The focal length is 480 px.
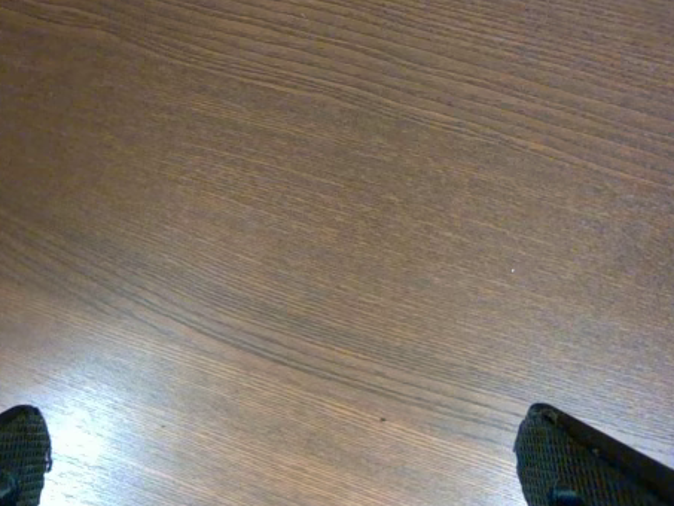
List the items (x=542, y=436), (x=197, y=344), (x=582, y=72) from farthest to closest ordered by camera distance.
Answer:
(x=197, y=344) > (x=582, y=72) > (x=542, y=436)

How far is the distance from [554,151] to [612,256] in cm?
6.8

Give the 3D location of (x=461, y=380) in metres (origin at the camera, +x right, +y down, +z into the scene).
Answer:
(0.075, 0.077, 0.300)

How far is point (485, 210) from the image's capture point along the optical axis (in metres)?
0.29

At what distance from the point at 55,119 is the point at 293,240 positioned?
17.9 cm

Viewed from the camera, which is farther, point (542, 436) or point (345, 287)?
point (345, 287)

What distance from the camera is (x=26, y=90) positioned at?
30.3 cm

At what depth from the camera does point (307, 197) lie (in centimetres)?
29.5

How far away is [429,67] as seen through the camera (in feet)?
0.92

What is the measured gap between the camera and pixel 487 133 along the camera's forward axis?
0.28 metres

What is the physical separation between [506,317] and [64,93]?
31.2 cm

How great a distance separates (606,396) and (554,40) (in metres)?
0.20

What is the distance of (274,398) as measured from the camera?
1.023 ft

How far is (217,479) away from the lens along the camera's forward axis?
0.32 m

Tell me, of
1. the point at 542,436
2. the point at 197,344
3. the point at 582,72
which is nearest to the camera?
the point at 542,436

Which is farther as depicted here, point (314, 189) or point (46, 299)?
point (46, 299)

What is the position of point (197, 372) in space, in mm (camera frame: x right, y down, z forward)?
(-94, 80, 315)

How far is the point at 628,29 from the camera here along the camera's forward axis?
0.889ft

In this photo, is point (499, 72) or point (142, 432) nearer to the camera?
point (499, 72)

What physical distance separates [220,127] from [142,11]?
3.48 inches

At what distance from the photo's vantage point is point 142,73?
295mm

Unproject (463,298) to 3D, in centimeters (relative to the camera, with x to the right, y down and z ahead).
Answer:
(7.4, 2.7, 29.4)

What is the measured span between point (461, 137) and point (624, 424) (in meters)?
0.19
